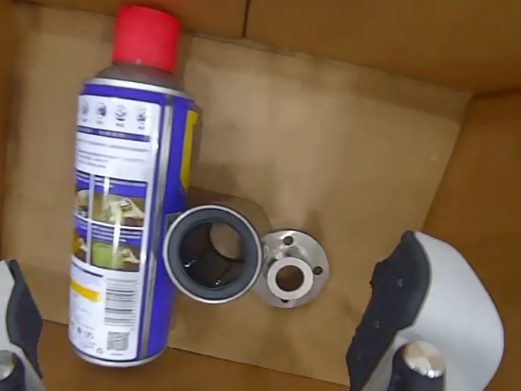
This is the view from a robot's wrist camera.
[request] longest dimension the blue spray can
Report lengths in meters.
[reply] 0.189 meters
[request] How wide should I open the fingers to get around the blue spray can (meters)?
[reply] 0.057 meters
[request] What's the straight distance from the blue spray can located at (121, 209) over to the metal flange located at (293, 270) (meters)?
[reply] 0.120 meters
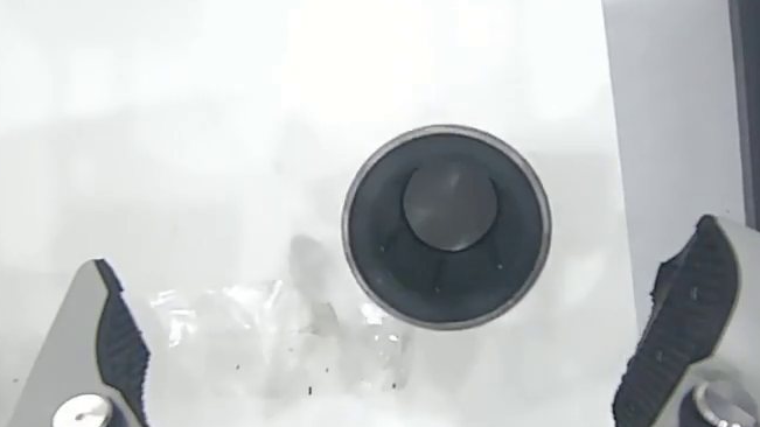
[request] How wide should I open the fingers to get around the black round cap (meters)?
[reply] 0.049 meters
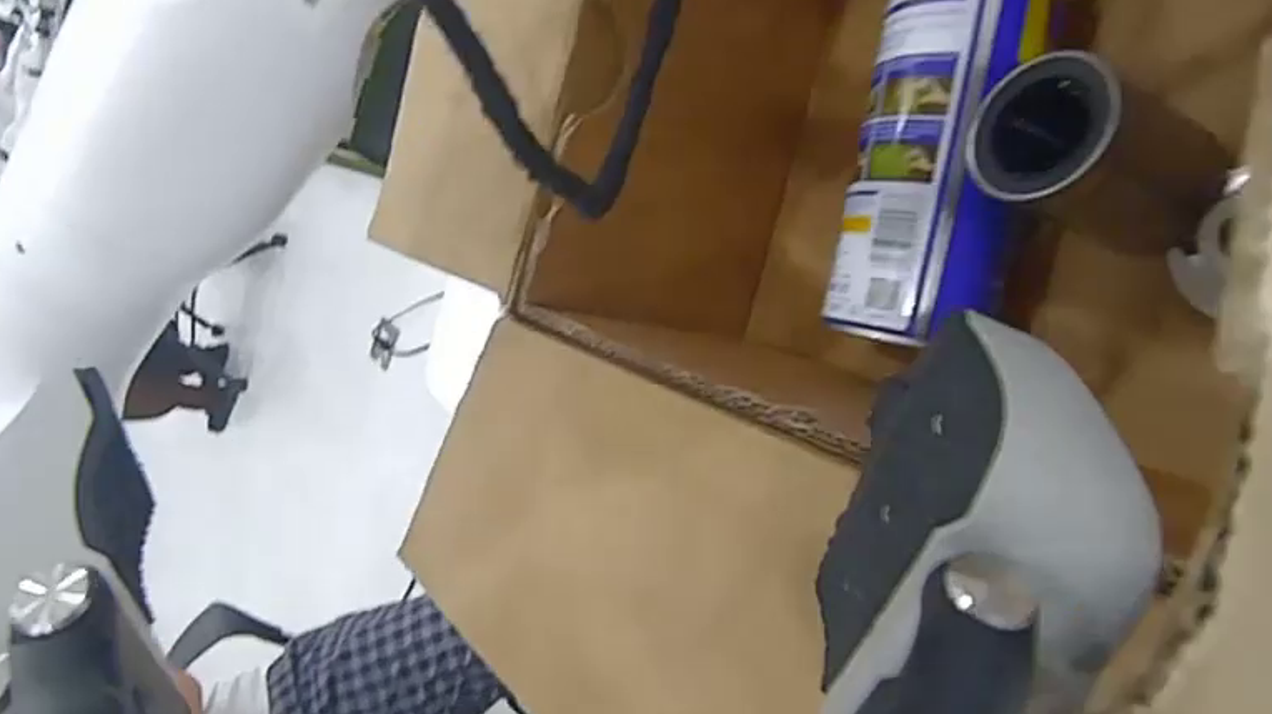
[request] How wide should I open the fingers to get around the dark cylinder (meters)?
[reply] 0.046 meters
